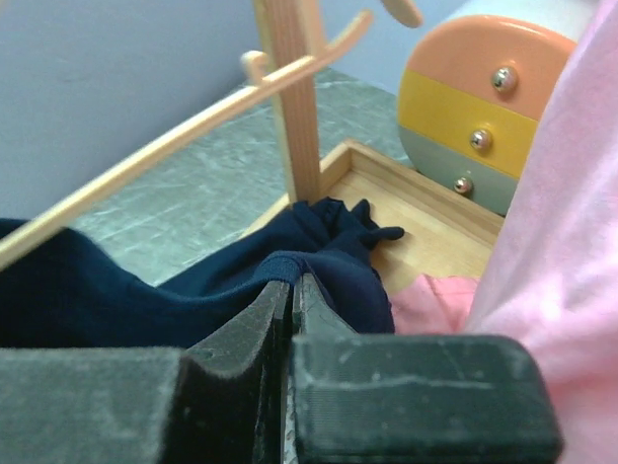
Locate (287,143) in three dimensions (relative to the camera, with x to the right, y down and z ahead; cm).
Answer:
(-2.2, -9.1, 40.8)

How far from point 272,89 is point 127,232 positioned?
45.2 cm

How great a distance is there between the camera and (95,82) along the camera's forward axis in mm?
575

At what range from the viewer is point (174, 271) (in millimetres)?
527

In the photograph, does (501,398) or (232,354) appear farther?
(232,354)

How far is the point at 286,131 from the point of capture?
394 mm

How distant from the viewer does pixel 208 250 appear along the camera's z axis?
1.775 feet

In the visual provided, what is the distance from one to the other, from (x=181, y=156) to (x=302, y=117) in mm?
317

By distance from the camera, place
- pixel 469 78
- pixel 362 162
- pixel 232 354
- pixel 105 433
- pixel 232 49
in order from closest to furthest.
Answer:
pixel 105 433 → pixel 232 354 → pixel 469 78 → pixel 362 162 → pixel 232 49

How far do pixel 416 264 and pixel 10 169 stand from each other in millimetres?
564

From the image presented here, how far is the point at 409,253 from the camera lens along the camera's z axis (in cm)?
50.8

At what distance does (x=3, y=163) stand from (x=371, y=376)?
663 millimetres

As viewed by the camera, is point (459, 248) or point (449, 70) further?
point (459, 248)

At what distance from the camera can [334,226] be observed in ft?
1.507

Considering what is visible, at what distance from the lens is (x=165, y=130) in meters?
0.712

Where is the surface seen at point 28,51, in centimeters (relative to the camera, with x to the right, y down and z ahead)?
(-35.1, -22.7, 49.5)

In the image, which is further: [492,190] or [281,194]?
[281,194]

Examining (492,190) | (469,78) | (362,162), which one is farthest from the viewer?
(362,162)

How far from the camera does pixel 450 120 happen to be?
1.475 ft

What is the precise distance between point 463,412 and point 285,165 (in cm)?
42.5

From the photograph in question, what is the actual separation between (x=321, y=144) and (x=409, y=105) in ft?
0.624

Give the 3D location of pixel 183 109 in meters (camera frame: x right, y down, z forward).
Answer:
(-0.227, -0.221, 0.720)

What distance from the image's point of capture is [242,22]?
724 millimetres
